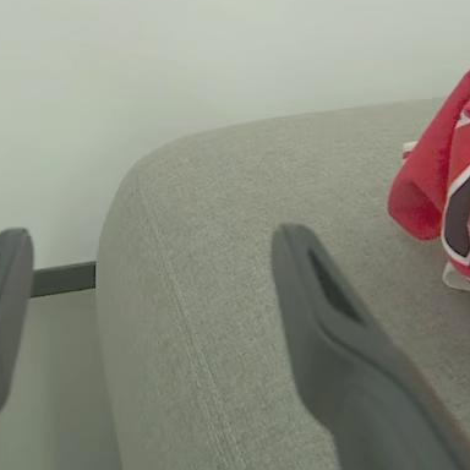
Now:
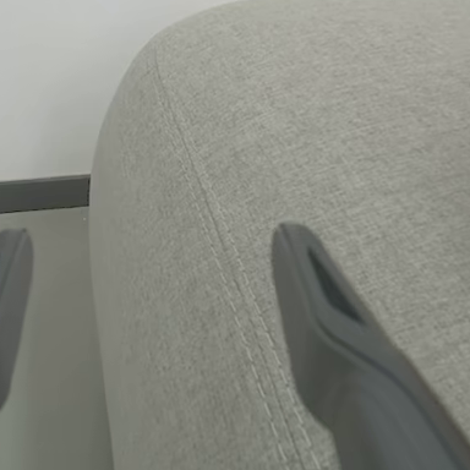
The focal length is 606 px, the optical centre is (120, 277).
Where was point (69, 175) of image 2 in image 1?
[78, 263]
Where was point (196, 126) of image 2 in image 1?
[164, 236]
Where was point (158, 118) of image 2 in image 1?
[139, 229]
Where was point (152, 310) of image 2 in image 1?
[142, 364]
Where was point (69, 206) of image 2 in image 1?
[79, 289]
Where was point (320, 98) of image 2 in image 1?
[243, 214]
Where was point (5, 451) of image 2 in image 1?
out of view
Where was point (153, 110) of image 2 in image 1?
[135, 223]
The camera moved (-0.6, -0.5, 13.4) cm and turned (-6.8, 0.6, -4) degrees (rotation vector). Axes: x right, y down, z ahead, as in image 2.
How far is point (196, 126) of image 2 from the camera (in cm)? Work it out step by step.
Match in image 1: (164, 236)
Lens distortion: small
Corrected for the turn = (164, 236) rotated by (6.8, -0.6, 4) degrees = (164, 166)
Parallax in y = 166 - 126 = 40 px
Pixels from centre = 166 - 277 = -111 px
Depth = (focal length * move down - pixels from centre * move ahead) / parallax = (606 * (-0.5) - (-111) * 13.4) / 40 = (-303 - (-1487.4)) / 40 = 1184.4 / 40 = 29.6 cm
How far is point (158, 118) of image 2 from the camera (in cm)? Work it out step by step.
Match in image 1: (139, 229)
Lens distortion: small
Corrected for the turn = (139, 229) rotated by (6.8, -0.6, 4) degrees = (139, 157)
Parallax in y = 157 - 118 = 39 px
Pixels from centre = 157 - 277 = -120 px
Depth = (focal length * move down - pixels from centre * move ahead) / parallax = (606 * (-0.5) - (-120) * 13.4) / 39 = (-303 - (-1608)) / 39 = 1305 / 39 = 33.5 cm
